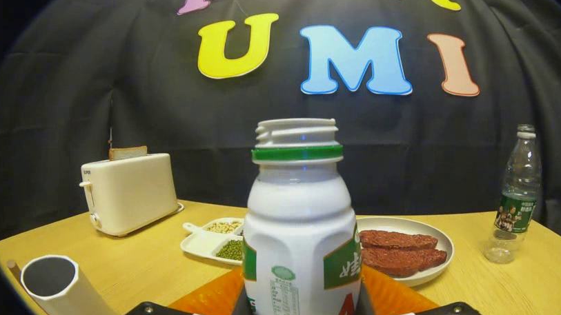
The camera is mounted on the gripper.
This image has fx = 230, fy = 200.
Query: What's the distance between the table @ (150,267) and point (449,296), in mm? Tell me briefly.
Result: Straight-line distance, the table @ (150,267) to point (449,296): 404 millimetres.
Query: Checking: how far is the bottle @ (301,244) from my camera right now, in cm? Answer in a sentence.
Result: Along the camera's viewing axis, the bottle @ (301,244) is 7.9 centimetres out.
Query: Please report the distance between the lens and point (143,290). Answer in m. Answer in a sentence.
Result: Point (143,290) sits 0.196 metres from the camera.
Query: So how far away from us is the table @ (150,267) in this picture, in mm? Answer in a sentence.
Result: The table @ (150,267) is at a depth of 258 millimetres.
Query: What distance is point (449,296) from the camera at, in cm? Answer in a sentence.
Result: Point (449,296) appears at a camera distance of 15.2 centimetres.
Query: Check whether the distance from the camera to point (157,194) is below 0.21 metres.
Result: No.
